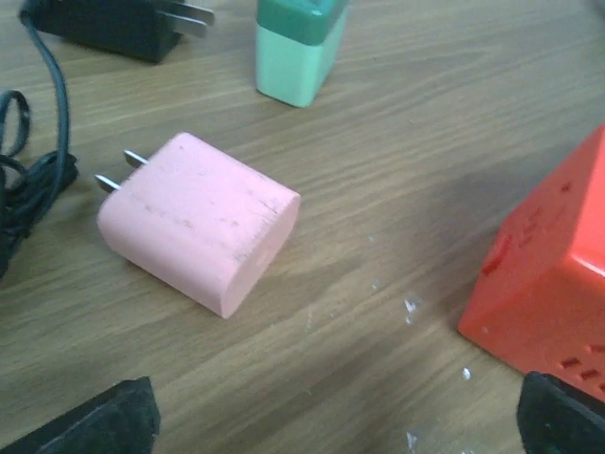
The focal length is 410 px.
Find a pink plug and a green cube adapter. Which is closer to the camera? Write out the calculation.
Pink plug: at (196, 217), depth ≈ 11.3 cm
Green cube adapter: at (299, 31), depth ≈ 14.6 cm
Depths: 11.3 < 14.6
Answer: pink plug
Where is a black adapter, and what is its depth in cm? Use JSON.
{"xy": [133, 28], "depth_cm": 15.7}
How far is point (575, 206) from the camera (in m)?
0.105
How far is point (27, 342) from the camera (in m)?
0.115
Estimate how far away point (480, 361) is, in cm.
14.0
